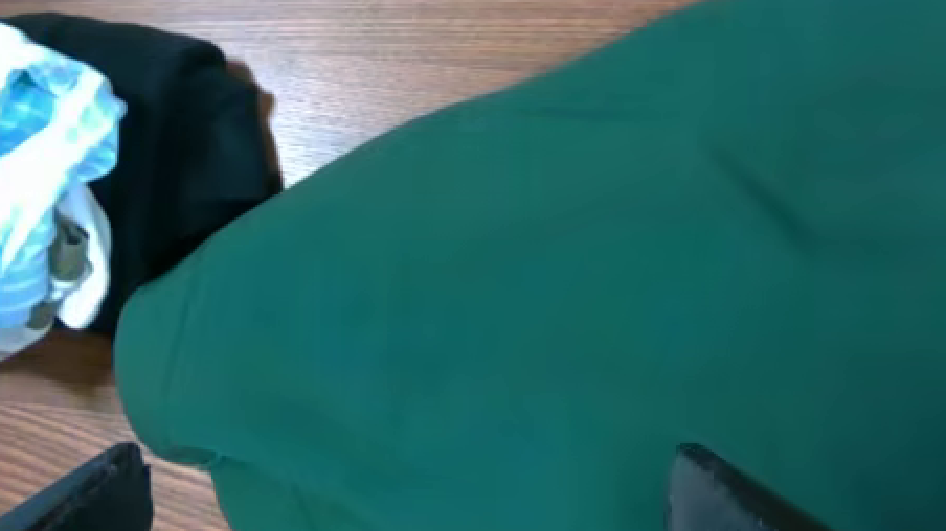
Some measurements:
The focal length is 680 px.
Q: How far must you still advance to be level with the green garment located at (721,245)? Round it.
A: about 19 cm
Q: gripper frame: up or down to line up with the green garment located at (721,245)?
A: down
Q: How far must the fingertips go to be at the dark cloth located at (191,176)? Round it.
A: about 28 cm
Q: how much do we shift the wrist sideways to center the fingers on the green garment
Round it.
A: right 14 cm
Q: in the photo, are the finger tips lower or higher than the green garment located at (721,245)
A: lower
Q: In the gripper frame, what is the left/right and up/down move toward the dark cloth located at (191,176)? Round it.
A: left 11 cm and down 5 cm
